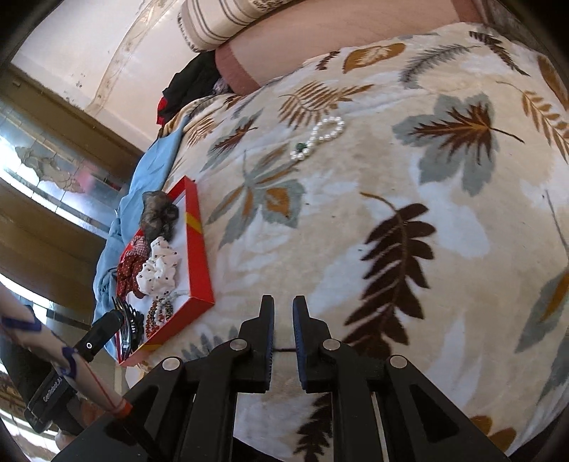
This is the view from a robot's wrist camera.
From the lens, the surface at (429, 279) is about 12.1 cm away.
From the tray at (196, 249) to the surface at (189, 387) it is 21.0 cm.
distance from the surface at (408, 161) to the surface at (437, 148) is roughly 3.5 cm
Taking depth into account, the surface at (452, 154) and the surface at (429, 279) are 12.0 cm apart.
